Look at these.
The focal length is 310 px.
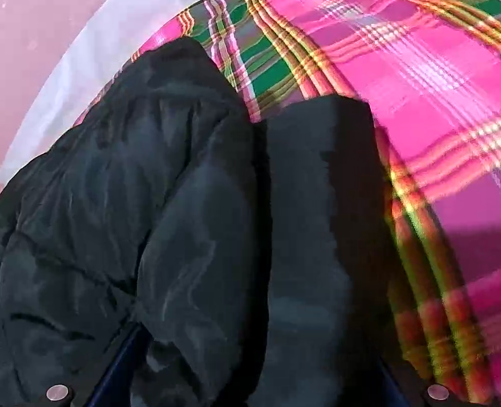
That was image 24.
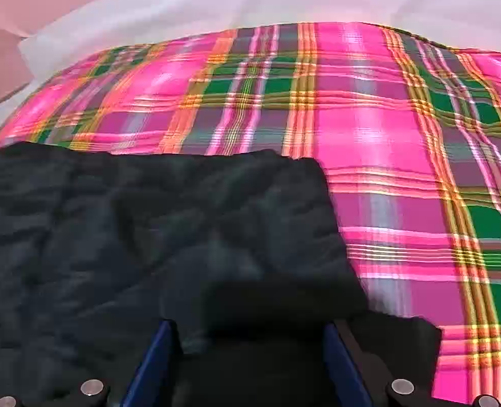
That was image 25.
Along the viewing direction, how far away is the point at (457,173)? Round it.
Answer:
~10 in
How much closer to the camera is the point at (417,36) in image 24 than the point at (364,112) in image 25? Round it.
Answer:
6 in
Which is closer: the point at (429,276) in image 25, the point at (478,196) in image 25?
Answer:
the point at (429,276) in image 25
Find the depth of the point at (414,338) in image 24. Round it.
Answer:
~4 in
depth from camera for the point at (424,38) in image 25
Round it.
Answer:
~18 in
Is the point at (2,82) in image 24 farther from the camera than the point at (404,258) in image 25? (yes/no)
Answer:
yes
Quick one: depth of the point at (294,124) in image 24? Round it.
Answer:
~5 in
